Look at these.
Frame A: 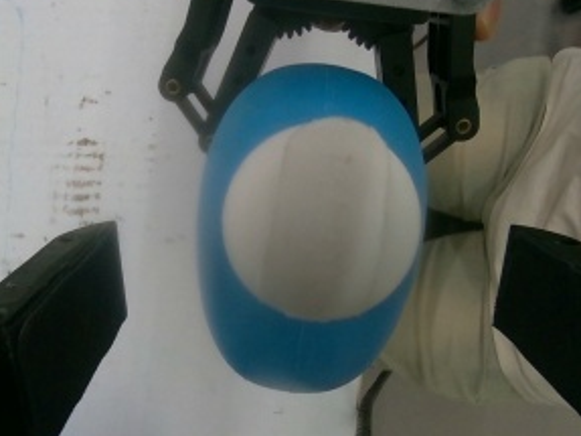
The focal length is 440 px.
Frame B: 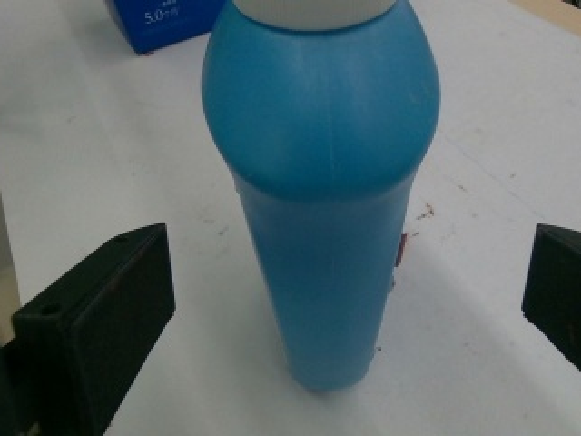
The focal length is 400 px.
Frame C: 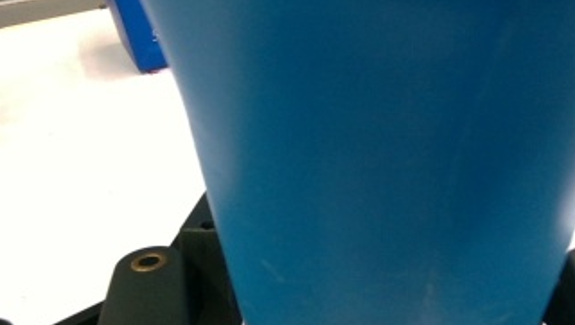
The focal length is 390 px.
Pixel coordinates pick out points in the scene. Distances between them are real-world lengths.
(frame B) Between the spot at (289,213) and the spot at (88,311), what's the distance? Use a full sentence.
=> distance from the spot at (289,213) to the spot at (88,311) is roughly 3.9 centimeters
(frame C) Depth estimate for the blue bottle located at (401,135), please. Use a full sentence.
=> The distance from the camera to the blue bottle located at (401,135) comes out to 4.1 centimeters.
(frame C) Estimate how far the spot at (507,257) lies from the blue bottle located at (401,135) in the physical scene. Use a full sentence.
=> The real-world distance between the blue bottle located at (401,135) and the spot at (507,257) is approximately 2.6 centimeters.
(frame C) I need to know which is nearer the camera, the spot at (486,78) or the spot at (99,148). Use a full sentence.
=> Comparing how far the spot at (486,78) and the spot at (99,148) are from the camera, the nearer is the spot at (486,78).
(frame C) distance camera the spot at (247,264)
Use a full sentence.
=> The distance between the lens and the spot at (247,264) is 6.1 centimeters.
